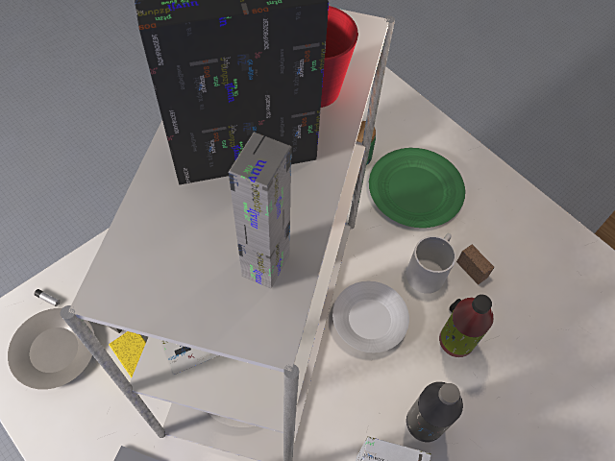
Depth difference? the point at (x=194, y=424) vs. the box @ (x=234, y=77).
The gap is 513 millimeters.
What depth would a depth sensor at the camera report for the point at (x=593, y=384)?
Somewhere near 1148 millimeters.
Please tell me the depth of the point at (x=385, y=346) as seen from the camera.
I'd say 1154 millimeters.
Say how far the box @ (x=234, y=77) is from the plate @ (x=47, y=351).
~794 millimeters
